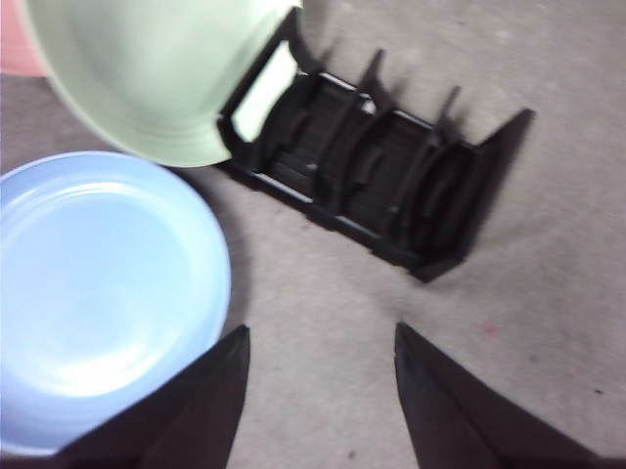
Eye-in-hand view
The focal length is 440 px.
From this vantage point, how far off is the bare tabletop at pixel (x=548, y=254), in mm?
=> 348 millimetres, roughly.
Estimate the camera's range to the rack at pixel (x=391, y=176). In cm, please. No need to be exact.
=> It's about 35 centimetres away.
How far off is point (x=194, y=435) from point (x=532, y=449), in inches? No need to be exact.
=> Just about 2 inches.
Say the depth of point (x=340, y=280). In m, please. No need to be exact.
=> The camera is 0.33 metres from point (x=340, y=280).
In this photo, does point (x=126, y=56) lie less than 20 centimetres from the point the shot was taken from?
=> no
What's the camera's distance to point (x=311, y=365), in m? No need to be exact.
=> That's 0.32 metres.
